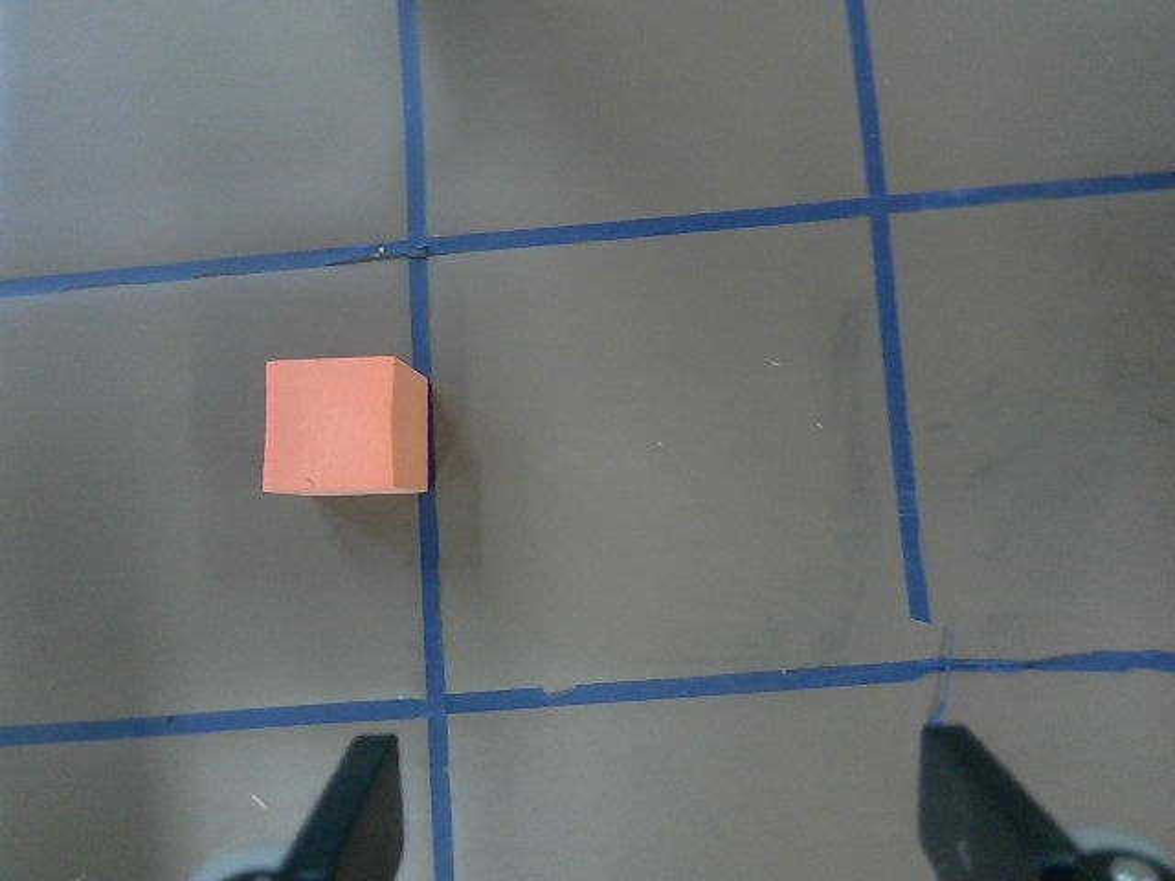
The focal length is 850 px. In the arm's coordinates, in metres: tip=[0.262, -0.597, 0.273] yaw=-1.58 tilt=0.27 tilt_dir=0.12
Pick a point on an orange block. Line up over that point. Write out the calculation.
Orange block: at (344, 417)
Where the gripper would land: (643, 646)
Offset right in the picture ≈ -0.133 m
Offset up in the picture ≈ 0.108 m
Picture right, in the arm's axes = (cos(yaw), sin(yaw)) = (cos(-1.58), sin(-1.58)) = (-0.009, -1.000)
Picture up, in the arm's axes = (-sin(yaw), cos(yaw)) = (1.000, -0.009)
Move = offset right * picture right + offset up * picture up = -0.133 * (-0.009, -1.000) + 0.108 * (1.000, -0.009) = (0.109, 0.132) m
Goal = tip + move = (0.262, -0.597) + (0.109, 0.132) = (0.371, -0.465) m
Distance to move = sqrt(0.109^2 + 0.132^2) = 0.171 m
Already lined up (within 0.02 m)? 0.171 >= 0.02, so no
